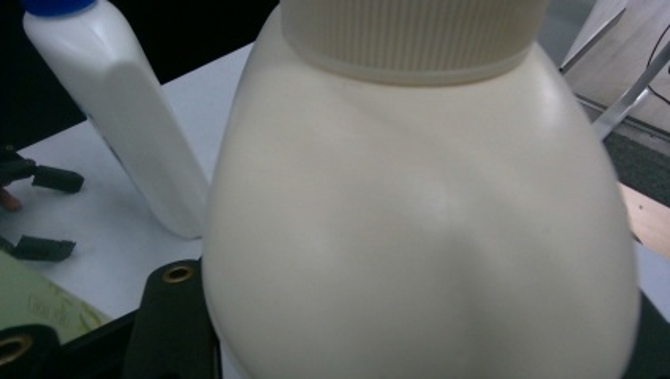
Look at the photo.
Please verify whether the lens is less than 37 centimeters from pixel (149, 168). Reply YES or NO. YES
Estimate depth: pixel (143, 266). 32.1 centimeters
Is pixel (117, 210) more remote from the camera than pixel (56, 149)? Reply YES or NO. NO
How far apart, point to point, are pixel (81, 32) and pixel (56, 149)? 30.6 centimeters
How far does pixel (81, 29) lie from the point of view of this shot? 19.1 centimeters
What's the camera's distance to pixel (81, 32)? 19.1 centimeters
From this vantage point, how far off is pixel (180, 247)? 33.2 centimeters
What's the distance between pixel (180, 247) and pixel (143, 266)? 3.7 centimeters
